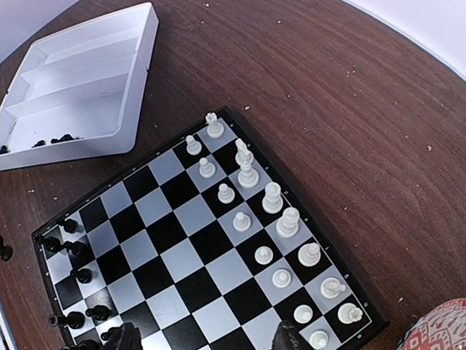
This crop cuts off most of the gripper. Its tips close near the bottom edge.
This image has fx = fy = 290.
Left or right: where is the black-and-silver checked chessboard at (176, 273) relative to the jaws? left
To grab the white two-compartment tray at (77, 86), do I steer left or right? left
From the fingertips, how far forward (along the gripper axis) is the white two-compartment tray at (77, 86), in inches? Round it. approximately 13 inches
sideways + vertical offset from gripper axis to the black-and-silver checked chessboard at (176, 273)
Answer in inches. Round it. left 1 inch, down 4 inches
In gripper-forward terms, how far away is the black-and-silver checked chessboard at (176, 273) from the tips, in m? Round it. approximately 0.14 meters
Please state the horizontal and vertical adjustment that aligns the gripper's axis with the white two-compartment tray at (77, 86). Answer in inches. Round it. left 7 inches and up 3 inches
